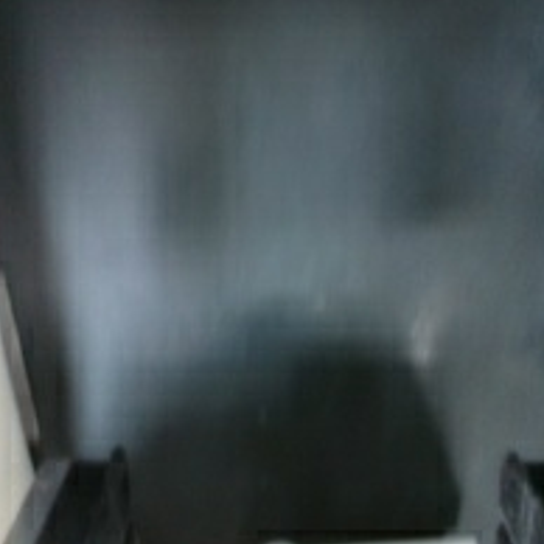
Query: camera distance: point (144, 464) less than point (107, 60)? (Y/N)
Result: N
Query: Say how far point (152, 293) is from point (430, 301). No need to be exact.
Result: 7cm
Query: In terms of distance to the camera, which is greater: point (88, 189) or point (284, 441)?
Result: point (284, 441)
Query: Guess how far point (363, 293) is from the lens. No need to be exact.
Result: 11cm
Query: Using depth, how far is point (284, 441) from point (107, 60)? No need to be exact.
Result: 7cm
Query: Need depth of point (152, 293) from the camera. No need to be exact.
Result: 10cm
